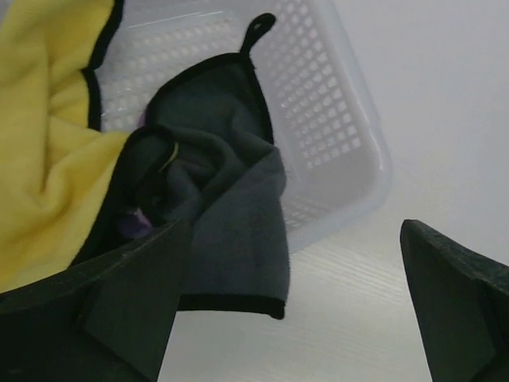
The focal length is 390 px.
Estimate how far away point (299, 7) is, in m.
0.301
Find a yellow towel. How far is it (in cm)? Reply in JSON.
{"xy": [55, 162], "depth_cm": 29.0}
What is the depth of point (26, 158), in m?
0.276
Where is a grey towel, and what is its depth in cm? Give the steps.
Pixel: (225, 179)
Endpoints: (168, 171), (283, 166)
Span in pixels = √((283 − 168)² + (171 − 166)²) = 115 px
True span ≈ 8.7 cm
Distance = focal length × true span ÷ span in pixels = 390 × 8.7 ÷ 115 = 29.5 cm
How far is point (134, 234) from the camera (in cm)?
27.1
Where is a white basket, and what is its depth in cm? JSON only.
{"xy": [324, 118], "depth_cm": 32.6}
